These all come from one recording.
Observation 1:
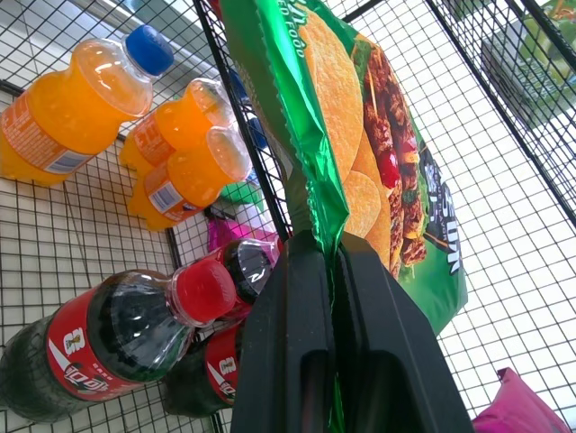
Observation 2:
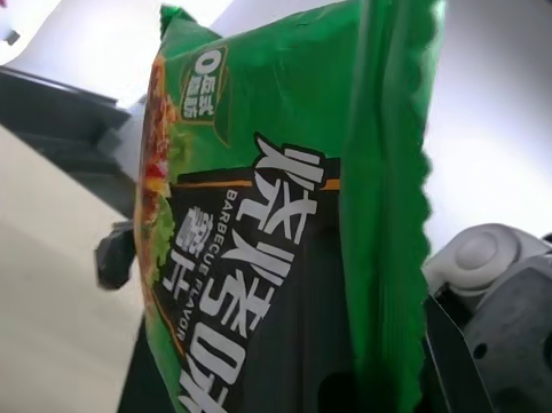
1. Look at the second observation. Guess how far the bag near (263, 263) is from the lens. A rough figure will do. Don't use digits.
Eleven centimetres
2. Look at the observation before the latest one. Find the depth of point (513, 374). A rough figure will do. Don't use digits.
Twenty-four centimetres
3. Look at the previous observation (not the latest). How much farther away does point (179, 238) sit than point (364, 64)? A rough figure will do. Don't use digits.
Twenty-seven centimetres
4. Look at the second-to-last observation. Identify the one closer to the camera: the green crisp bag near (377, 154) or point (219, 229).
The green crisp bag near (377, 154)
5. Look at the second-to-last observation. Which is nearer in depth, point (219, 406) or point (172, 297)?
Point (172, 297)
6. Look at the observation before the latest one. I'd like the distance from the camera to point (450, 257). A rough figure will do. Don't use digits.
Eighteen centimetres
